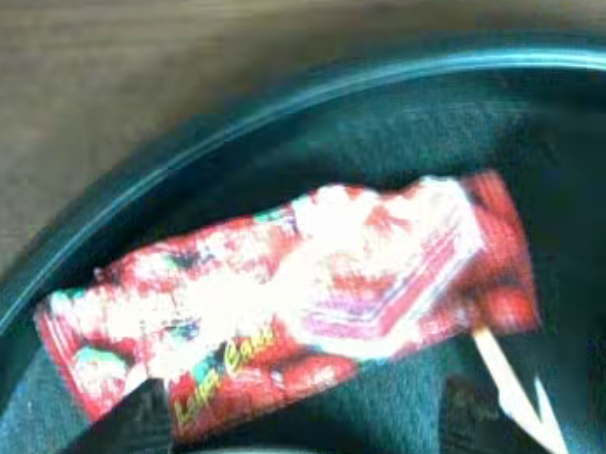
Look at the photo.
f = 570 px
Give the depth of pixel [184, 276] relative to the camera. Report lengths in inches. 6.0 in
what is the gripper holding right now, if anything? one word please nothing
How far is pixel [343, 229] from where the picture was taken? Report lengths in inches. 6.0 in
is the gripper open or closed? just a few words it looks open
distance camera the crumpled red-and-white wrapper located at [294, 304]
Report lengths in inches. 6.1 in
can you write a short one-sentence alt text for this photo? a shiny red packet lies in a dark round-edged container beside a white pronged object, on a brown surface.
